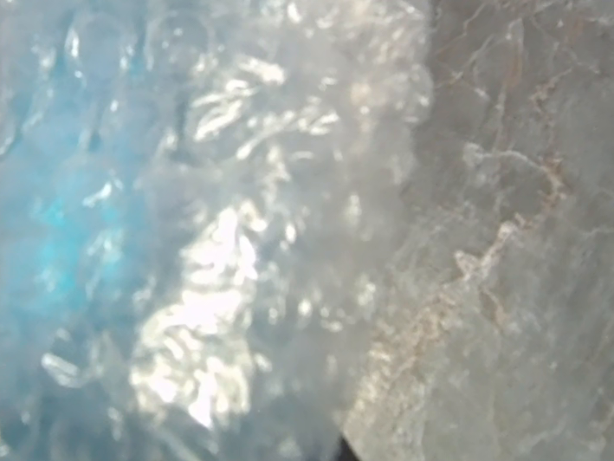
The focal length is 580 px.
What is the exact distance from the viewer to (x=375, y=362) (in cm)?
15.3

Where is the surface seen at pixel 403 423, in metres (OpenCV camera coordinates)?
(0.019, 0.039, 0.155)

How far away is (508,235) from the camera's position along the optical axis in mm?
168

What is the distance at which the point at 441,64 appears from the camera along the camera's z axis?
161 mm

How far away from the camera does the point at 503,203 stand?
0.549 feet

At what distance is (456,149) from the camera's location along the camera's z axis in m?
0.162

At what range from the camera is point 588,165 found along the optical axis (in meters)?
0.177

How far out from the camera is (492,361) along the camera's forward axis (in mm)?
165

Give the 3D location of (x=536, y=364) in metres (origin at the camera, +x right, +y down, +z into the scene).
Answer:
(0.050, 0.027, 0.170)

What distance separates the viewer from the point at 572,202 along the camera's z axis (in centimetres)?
17.5

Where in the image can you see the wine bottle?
[61, 243]
